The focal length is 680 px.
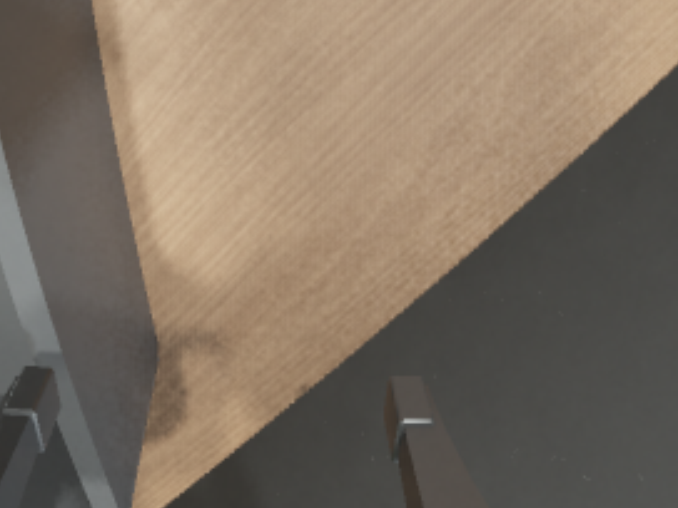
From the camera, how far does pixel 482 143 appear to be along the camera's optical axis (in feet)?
0.679

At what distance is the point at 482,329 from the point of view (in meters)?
0.755

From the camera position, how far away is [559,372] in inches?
24.64

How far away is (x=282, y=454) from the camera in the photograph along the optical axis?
35.47 inches

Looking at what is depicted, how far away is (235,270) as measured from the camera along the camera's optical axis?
0.221 m

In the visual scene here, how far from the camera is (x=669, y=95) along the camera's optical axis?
73.8cm

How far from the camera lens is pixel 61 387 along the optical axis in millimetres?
139

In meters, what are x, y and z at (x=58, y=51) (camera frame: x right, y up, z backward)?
(-0.065, 0.048, -0.145)

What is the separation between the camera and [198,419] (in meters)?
0.253

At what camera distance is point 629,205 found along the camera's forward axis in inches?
27.11
